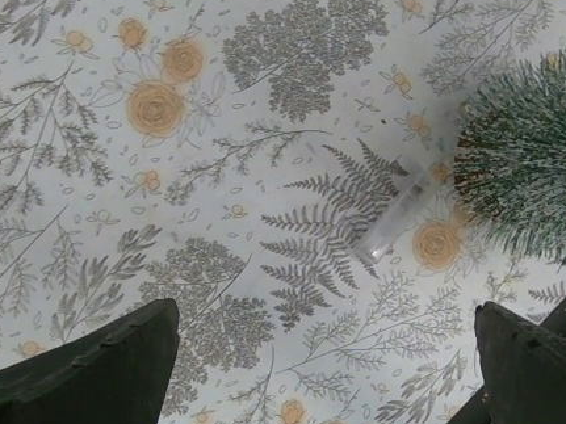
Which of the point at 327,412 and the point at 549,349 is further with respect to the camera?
the point at 327,412

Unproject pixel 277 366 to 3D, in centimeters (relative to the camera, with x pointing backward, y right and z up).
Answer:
(-38.5, -0.4, -11.8)

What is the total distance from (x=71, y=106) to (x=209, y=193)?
112 mm

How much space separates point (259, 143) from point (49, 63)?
0.155m

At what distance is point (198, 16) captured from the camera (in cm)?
39.1

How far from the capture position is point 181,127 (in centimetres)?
38.6

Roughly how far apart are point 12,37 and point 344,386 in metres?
0.347

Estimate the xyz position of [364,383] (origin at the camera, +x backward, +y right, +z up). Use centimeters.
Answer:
(-39.1, 6.4, -13.6)

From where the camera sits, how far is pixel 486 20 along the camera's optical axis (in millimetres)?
414

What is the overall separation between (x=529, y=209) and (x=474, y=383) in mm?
187

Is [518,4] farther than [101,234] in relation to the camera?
Yes

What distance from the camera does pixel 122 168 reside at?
381 millimetres

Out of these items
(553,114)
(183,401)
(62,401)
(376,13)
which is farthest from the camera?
(376,13)

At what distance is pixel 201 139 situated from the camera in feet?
1.270

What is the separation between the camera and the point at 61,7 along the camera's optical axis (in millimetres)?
382

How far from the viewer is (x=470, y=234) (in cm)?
40.5

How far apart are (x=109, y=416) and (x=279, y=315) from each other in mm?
286

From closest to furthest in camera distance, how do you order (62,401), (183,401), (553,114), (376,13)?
(62,401)
(553,114)
(183,401)
(376,13)

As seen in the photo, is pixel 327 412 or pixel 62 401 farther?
pixel 327 412

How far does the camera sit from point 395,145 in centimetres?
40.2

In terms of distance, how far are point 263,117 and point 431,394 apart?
0.839ft

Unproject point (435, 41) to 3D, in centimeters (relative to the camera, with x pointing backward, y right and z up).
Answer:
(-40.9, 12.2, 13.6)

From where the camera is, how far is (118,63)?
0.384 m
